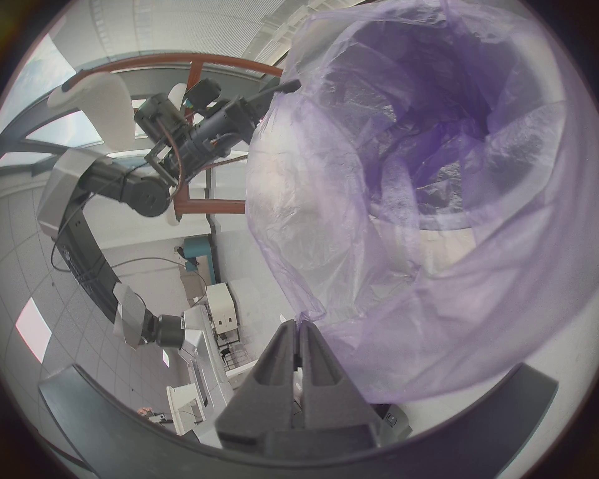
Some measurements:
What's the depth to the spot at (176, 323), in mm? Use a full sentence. The z-distance from the camera to the spot at (176, 323) is 316mm.
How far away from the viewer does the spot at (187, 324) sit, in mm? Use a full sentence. The spot at (187, 324) lies at roughly 321mm from the camera.
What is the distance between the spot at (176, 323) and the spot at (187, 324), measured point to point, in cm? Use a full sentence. From the spot at (176, 323) to the spot at (187, 324) it is 3.2cm.
